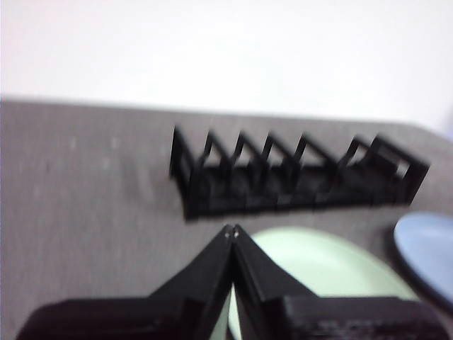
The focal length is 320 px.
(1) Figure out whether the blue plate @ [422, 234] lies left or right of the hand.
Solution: Right.
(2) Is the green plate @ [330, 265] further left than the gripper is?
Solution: Nope.
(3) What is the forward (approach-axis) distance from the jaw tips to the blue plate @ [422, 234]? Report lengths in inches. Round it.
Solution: 12 inches.
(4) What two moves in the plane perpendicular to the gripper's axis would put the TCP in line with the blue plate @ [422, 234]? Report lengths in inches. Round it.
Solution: Right 11 inches, then down 7 inches.
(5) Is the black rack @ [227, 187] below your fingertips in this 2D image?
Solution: Nope.
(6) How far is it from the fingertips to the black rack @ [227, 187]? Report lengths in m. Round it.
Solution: 0.29 metres.
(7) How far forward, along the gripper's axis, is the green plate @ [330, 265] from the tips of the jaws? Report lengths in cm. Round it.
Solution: 20 centimetres.
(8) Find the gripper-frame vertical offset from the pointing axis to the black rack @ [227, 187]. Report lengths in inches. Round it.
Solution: Down 4 inches.
